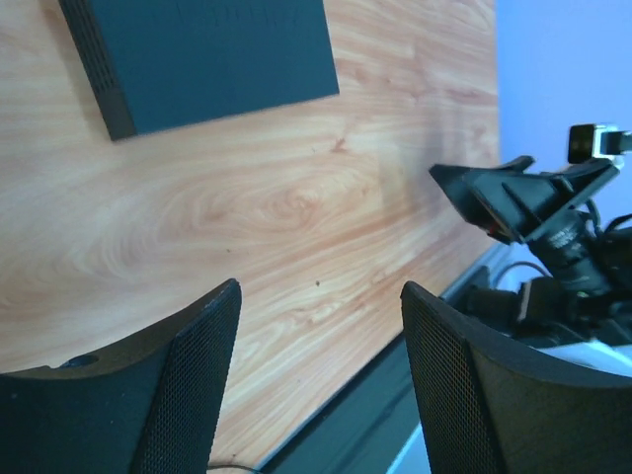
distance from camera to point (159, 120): 17.0 centimeters
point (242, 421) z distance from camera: 24.7 centimeters
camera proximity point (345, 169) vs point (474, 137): point (345, 169)
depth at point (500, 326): 51.0 centimeters
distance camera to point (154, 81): 16.7 centimeters
